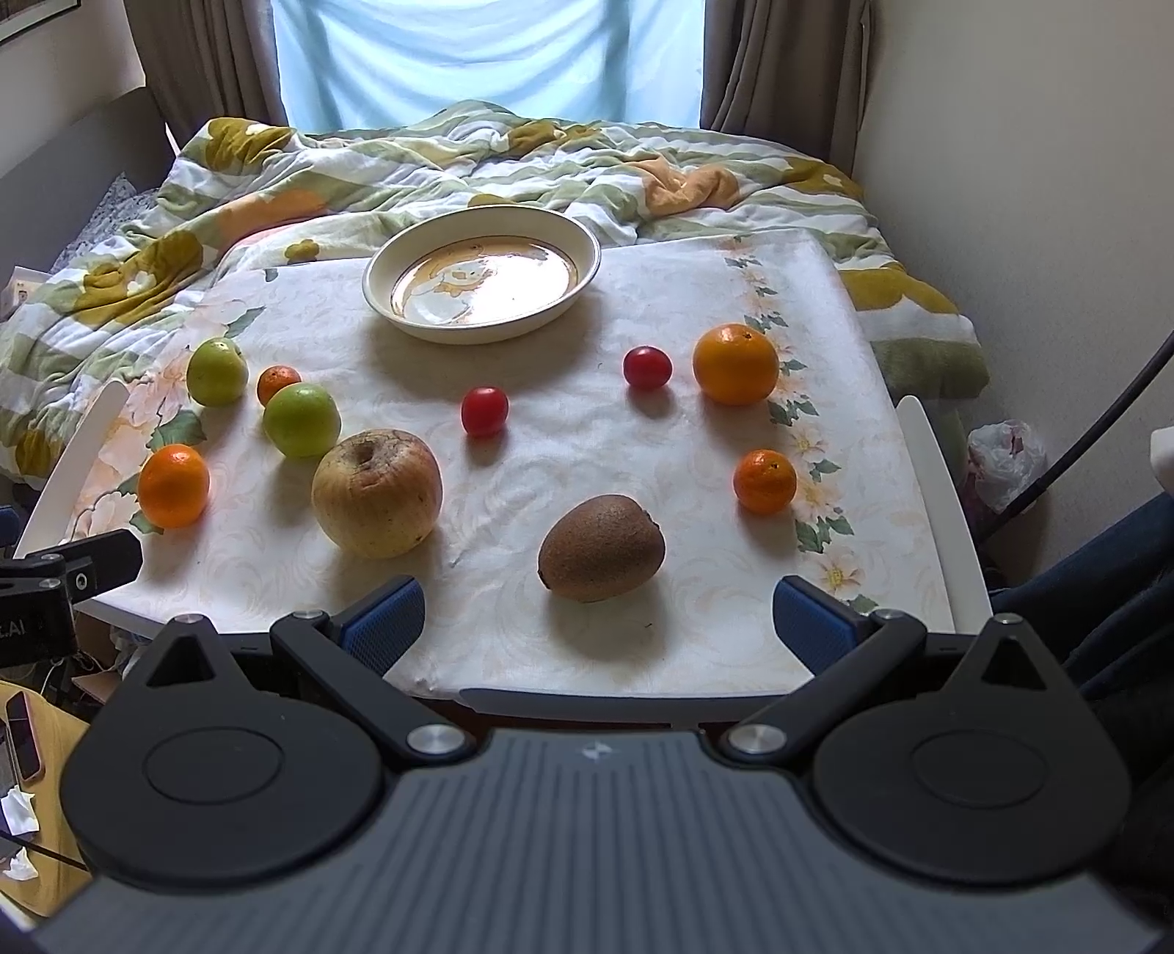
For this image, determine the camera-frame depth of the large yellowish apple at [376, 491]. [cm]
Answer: 24.7 cm.
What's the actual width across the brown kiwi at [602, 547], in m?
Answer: 0.061 m.
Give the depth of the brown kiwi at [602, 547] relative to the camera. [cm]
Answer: 25.3 cm.
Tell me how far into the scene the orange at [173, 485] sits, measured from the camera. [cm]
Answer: 27.1 cm.
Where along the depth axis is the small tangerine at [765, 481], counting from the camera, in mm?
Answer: 292 mm.
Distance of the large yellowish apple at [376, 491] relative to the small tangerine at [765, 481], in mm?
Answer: 203 mm.
